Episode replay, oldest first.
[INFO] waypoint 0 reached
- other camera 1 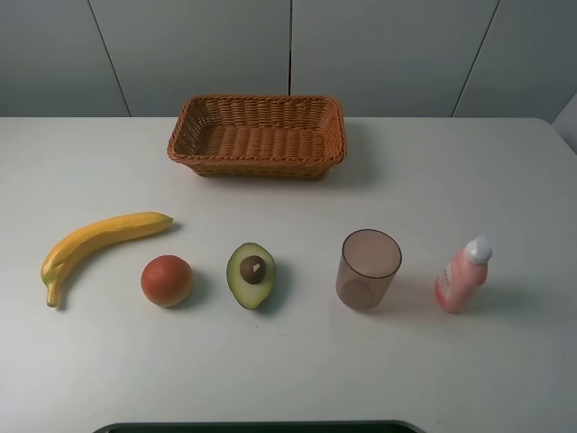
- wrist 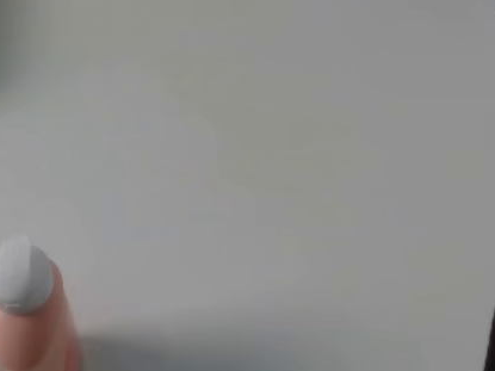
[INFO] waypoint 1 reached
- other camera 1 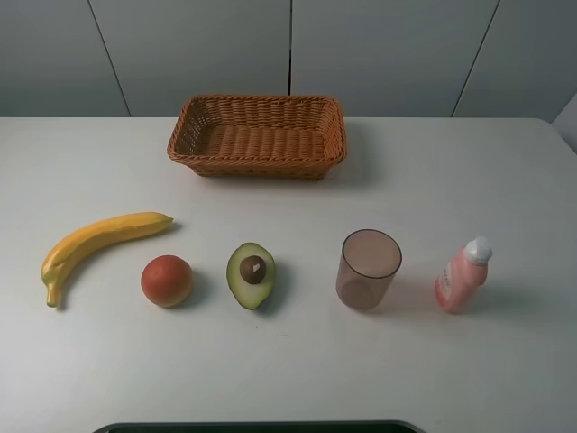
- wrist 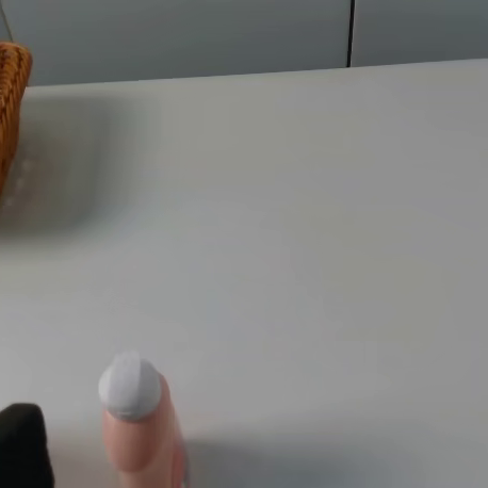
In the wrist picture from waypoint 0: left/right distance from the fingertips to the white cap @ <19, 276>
0.070 meters left
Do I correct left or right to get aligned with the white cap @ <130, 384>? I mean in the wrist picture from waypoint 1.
left
